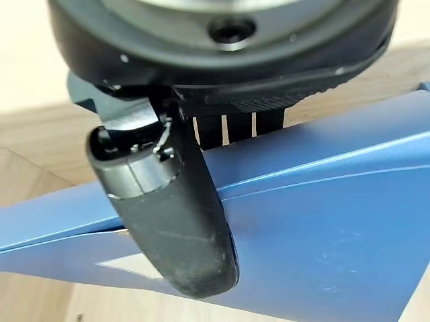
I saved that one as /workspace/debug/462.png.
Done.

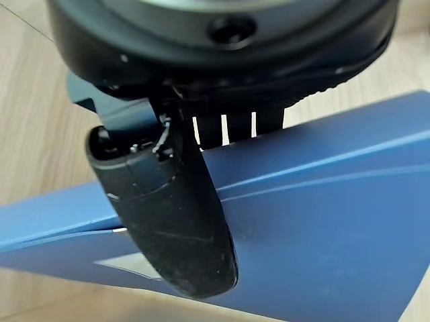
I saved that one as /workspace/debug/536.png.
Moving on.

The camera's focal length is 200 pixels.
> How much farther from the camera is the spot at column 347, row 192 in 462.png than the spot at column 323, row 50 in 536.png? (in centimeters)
4.4 cm.
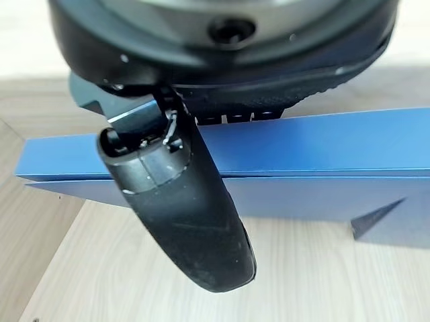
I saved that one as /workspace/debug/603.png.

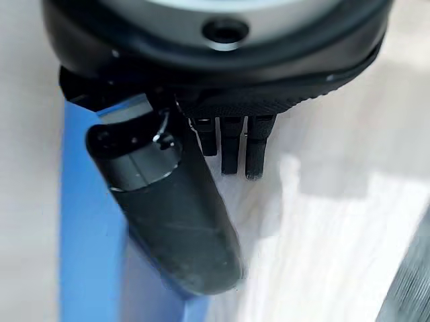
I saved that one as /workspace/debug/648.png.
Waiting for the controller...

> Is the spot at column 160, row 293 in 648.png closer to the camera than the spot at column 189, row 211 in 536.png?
No.
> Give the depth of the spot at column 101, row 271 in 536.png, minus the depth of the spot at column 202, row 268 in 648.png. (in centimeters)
5.0 cm.
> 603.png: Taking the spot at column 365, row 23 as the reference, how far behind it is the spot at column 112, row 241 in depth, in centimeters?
29.4 cm.
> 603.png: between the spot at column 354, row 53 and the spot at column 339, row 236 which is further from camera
The spot at column 339, row 236.
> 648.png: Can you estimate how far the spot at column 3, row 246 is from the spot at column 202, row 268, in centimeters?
30.5 cm.
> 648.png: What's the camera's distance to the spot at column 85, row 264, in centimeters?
17.5 cm.
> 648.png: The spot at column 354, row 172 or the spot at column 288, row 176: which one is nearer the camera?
The spot at column 354, row 172.
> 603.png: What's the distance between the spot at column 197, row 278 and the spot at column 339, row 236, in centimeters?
26.3 cm.
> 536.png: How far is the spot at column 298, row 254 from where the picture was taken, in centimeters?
11.3 cm.
